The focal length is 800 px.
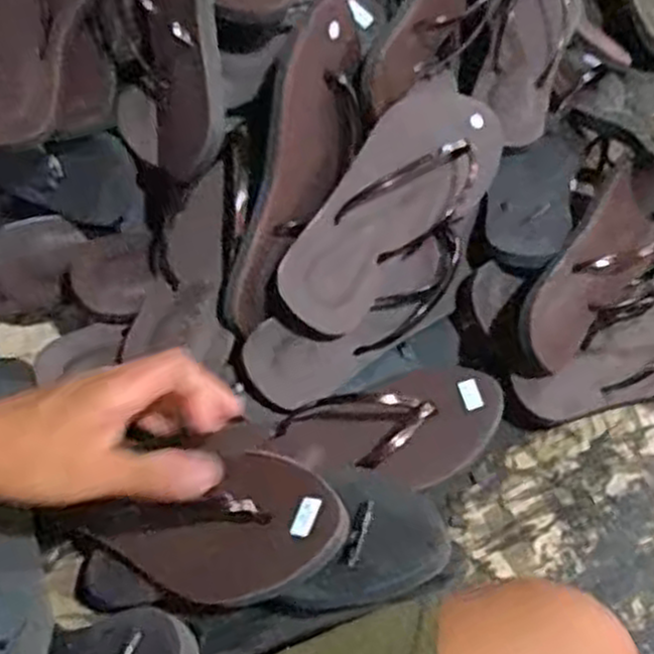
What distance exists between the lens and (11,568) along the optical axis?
0.500 meters

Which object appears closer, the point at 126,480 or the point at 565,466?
the point at 126,480

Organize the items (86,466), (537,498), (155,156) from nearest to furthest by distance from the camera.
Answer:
(86,466), (537,498), (155,156)

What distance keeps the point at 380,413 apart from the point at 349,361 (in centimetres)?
5.7

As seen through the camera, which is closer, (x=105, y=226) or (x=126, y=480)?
(x=126, y=480)

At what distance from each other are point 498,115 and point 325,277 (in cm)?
24.1

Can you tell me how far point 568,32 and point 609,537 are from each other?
1.564 ft

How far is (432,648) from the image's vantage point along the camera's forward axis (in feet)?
1.148

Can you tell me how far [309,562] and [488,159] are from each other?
0.391 meters

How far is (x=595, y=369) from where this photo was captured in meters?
0.632

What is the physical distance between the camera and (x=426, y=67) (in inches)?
28.28

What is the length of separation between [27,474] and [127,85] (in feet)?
1.198

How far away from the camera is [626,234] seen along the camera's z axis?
0.686m

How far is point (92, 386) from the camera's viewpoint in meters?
0.441

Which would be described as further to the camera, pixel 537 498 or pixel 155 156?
pixel 155 156

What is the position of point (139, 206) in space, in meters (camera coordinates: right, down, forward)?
(-0.145, -0.093, 0.667)

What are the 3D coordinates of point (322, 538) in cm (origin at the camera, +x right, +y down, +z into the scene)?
(-0.2, 12.1, 45.3)

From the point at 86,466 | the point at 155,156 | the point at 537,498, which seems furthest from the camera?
the point at 155,156

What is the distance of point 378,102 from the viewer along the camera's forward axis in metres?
0.656

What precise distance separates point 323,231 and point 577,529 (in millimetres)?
294

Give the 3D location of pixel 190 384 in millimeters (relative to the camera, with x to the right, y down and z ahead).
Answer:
(-77, 34, 473)

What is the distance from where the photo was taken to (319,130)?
63.9 cm

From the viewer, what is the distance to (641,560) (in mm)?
555
